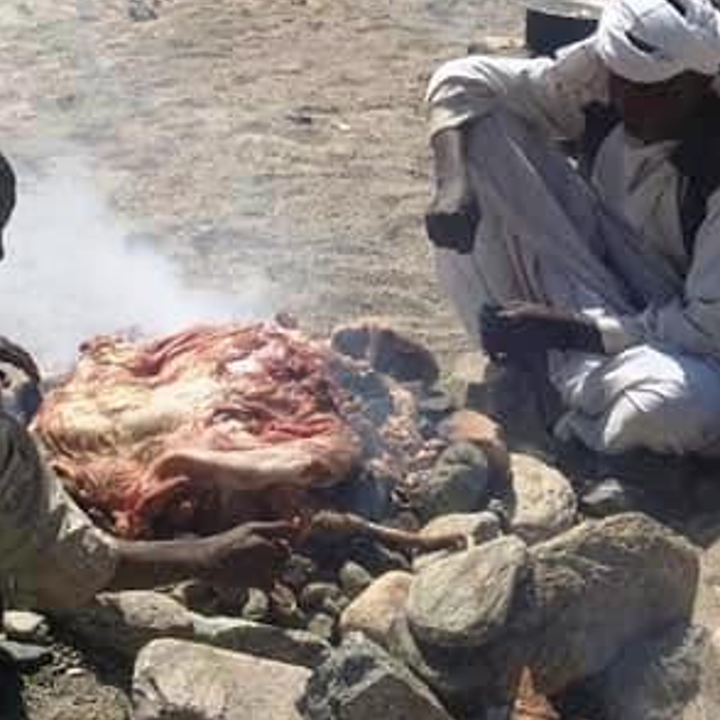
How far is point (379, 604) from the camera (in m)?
4.262
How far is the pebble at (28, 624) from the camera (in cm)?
439.8
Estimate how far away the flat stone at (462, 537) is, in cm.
459.4
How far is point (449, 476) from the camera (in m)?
4.770
